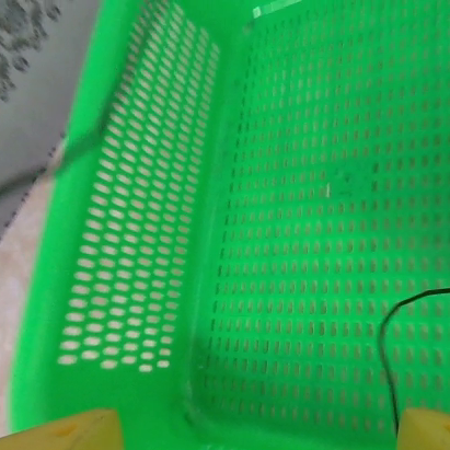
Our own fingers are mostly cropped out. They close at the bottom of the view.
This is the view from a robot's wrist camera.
The hand-frame displacement from the fingertips to the green basket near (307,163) is 3.1 centimeters right, 1.3 centimeters up and 20.4 centimeters forward.
